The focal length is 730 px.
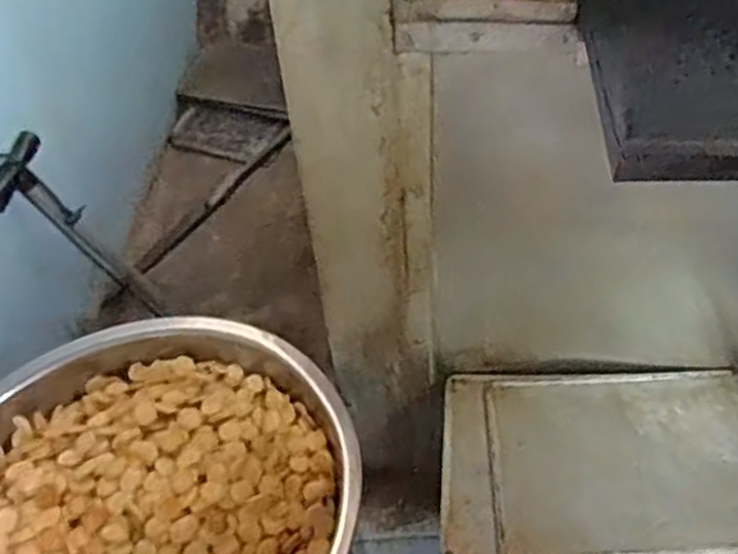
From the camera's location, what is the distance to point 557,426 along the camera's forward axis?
3.984ft

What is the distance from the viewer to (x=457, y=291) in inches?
50.54

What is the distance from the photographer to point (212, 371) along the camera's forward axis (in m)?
1.341

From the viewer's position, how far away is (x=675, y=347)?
50.70 inches

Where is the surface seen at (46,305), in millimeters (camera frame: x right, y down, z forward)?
(-616, 53, 1573)

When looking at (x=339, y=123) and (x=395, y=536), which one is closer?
(x=339, y=123)

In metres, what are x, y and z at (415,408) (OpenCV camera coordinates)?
(0.090, 0.240, 1.354)

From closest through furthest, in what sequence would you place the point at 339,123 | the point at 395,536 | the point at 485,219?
the point at 339,123, the point at 485,219, the point at 395,536

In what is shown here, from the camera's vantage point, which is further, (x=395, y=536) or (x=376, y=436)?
(x=395, y=536)

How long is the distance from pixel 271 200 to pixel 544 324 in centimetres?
82.3

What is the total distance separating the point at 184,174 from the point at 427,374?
1.242 metres

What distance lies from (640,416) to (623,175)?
73.5cm

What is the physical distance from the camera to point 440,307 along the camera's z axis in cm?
128.1

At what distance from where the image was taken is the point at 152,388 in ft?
4.357

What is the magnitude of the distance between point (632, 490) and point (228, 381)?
700 mm

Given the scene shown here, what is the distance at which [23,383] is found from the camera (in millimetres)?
1294

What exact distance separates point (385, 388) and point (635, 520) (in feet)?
1.584

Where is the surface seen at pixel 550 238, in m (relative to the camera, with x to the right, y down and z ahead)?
(0.329, -0.069, 1.283)

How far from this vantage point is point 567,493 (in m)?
1.132

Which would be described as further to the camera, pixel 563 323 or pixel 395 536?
pixel 395 536

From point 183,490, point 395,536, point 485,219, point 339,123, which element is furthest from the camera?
point 395,536

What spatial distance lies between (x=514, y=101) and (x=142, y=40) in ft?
4.650

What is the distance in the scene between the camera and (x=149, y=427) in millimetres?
1217
